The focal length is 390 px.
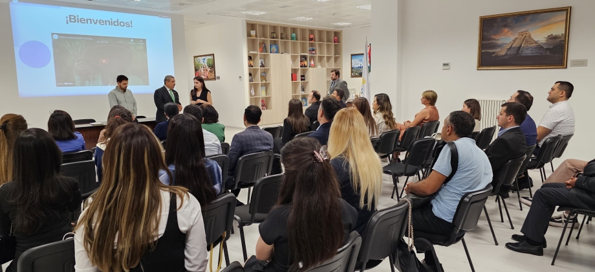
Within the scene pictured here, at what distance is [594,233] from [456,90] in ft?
13.5

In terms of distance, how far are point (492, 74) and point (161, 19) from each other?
7240 millimetres

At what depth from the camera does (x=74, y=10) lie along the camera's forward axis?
782 cm

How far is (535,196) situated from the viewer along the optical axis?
9.80ft

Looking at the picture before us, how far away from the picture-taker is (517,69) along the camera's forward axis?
20.9 ft

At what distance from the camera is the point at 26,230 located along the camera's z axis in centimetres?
194

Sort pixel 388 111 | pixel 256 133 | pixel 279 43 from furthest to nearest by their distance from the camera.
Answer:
1. pixel 279 43
2. pixel 388 111
3. pixel 256 133

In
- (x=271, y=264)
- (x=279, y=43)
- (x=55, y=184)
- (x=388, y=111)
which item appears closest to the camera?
(x=271, y=264)

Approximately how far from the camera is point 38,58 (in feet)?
24.5

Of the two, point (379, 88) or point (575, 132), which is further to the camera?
point (379, 88)

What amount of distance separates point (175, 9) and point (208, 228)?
26.3ft

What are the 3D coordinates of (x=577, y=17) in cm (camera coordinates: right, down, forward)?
(414, -175, 571)

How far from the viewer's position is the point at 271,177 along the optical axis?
2.70 meters

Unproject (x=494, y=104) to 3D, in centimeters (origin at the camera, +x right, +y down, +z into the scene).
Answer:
(341, -54, 668)

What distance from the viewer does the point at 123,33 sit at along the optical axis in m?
8.54

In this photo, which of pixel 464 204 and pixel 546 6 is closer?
pixel 464 204

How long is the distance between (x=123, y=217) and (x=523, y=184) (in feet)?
14.9

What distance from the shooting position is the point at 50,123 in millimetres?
3611

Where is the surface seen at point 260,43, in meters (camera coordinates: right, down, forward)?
(-1.08, -2.68, 11.22)

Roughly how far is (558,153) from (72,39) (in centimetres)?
857

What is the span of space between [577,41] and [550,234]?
12.3 feet

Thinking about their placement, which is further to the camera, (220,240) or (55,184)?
(220,240)

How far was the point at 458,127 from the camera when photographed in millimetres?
2650
